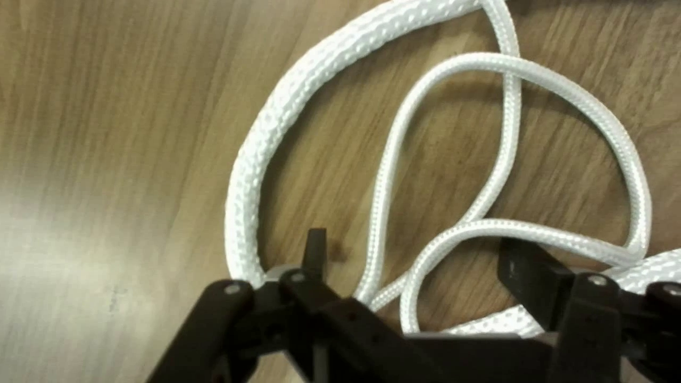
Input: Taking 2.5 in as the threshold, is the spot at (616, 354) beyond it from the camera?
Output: yes
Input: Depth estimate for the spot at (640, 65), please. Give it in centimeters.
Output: 15.1 cm
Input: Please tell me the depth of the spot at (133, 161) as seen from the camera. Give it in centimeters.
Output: 17.6 cm
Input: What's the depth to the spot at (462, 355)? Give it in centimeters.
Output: 9.0 cm
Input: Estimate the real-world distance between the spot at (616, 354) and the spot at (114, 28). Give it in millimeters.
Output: 206 mm
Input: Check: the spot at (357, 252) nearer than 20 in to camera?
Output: yes
